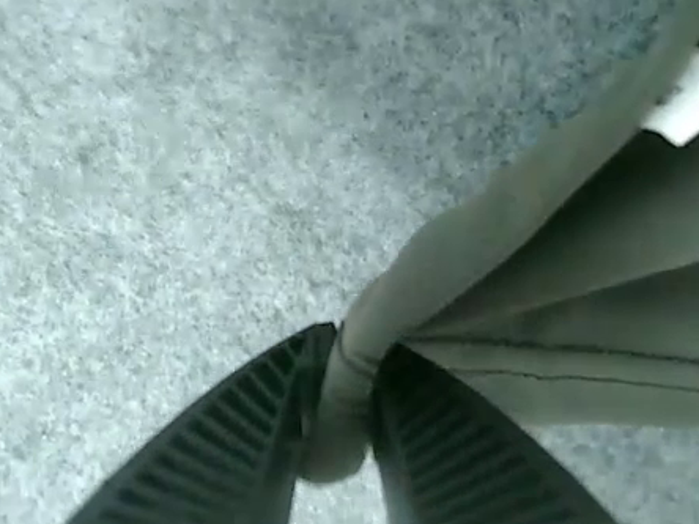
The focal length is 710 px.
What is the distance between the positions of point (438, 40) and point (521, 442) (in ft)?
0.315

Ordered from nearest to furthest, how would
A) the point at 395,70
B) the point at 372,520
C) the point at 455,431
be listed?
1. the point at 455,431
2. the point at 395,70
3. the point at 372,520

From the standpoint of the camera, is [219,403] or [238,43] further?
[238,43]

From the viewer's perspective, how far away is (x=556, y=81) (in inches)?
6.29

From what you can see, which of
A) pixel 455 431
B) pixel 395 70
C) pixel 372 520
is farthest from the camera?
pixel 372 520

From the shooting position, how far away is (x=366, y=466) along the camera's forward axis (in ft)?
0.656

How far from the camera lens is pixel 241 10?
15.9 cm

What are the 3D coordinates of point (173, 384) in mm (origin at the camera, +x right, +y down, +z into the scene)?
(-47, 33, 196)

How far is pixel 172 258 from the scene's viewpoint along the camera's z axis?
18.3 centimetres

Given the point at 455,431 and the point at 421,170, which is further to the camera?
the point at 421,170

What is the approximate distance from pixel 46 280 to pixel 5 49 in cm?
5.8

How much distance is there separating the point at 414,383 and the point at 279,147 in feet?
0.248

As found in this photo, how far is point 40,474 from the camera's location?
0.209 meters

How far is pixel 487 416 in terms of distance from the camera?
0.345ft

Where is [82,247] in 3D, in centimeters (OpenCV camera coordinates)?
(-6.7, -0.4, 18.3)

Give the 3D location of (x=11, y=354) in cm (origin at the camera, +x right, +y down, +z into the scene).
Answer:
(-8.9, 2.4, 19.6)

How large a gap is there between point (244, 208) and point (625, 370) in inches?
3.98

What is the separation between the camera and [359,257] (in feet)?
0.586

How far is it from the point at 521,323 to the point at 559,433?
39 mm

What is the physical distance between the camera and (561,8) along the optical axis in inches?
6.06

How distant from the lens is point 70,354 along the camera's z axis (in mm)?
195

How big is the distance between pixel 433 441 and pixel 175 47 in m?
0.110
